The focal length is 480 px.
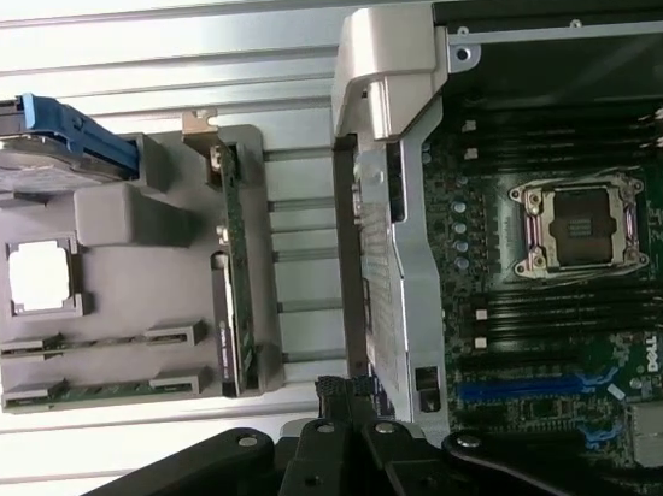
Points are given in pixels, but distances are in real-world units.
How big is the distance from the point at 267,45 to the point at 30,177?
0.20 meters

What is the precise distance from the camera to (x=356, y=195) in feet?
1.12

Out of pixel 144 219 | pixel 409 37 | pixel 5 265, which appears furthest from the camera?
pixel 5 265

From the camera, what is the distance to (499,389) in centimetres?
35.3

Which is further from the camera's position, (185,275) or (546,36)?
(185,275)

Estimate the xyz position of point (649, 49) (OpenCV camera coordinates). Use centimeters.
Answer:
(17.2, -10.8, 26.2)

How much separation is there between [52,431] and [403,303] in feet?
1.04

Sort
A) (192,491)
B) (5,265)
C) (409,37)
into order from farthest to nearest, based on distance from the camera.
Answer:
(5,265) → (409,37) → (192,491)

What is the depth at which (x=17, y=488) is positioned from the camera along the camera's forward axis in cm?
36.1

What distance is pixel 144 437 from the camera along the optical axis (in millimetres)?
364

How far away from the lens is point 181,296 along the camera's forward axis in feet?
1.17

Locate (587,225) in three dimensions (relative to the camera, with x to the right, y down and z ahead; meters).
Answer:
(0.191, -0.017, 0.359)

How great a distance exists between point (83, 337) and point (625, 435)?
1.368 feet

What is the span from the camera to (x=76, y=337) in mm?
354

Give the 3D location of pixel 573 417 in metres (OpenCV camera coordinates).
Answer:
(0.182, 0.128, 0.363)

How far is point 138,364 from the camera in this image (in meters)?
0.35

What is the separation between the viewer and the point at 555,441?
1.180ft

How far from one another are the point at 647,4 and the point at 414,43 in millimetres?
106

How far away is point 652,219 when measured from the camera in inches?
14.36

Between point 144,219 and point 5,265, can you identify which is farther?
point 5,265

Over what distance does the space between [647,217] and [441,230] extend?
0.16 meters

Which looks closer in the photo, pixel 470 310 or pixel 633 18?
pixel 633 18

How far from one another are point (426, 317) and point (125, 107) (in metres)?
0.29
